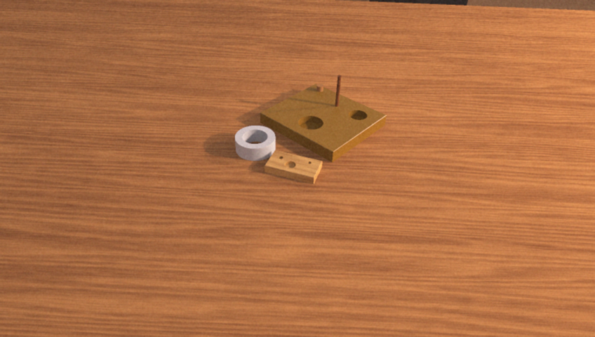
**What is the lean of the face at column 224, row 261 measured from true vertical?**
90 degrees

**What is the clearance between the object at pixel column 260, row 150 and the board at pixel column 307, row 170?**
0.4 cm

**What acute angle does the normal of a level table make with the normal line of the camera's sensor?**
51 degrees

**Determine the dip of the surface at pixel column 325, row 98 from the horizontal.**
0 degrees

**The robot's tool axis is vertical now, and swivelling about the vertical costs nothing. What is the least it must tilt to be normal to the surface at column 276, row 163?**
1 degree

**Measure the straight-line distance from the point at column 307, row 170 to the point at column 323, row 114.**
11.9 cm

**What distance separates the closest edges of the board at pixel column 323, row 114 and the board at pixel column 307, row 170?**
1.6 cm

